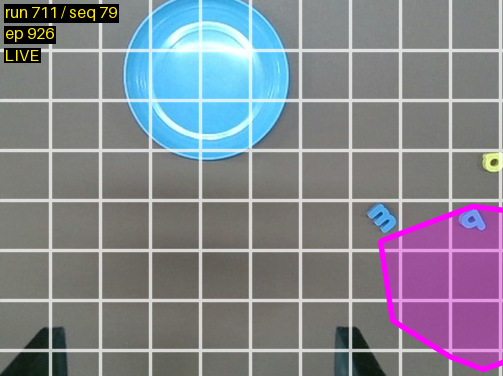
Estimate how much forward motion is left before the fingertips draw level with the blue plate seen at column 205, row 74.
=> ~0.410 m.
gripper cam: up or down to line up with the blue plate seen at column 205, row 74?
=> Up.
